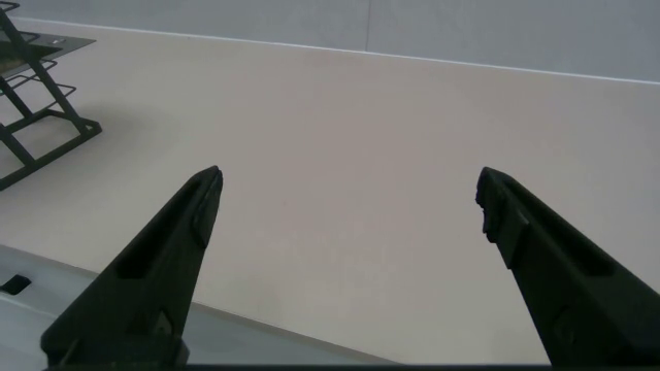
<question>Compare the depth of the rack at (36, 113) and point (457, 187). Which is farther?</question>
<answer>the rack at (36, 113)</answer>
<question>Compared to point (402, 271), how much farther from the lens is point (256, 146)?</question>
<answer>~0.15 m</answer>
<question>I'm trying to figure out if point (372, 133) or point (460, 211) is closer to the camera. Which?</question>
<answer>point (460, 211)</answer>
